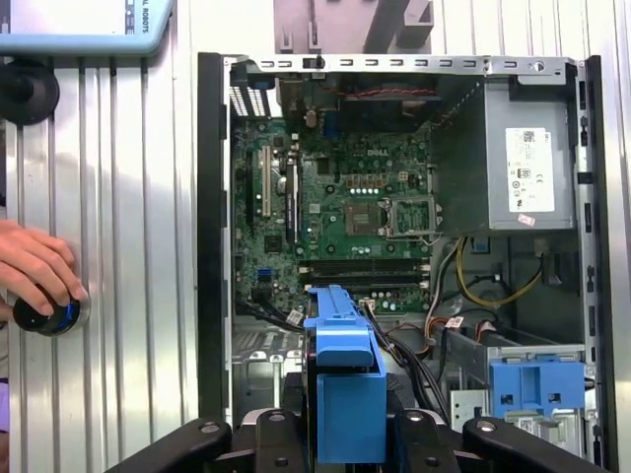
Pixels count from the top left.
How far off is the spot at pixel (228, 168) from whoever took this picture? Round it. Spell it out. thirty-four centimetres
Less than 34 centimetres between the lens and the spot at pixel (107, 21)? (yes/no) no
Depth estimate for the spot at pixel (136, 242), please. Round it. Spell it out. fifty centimetres
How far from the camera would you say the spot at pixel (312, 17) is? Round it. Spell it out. fifty centimetres
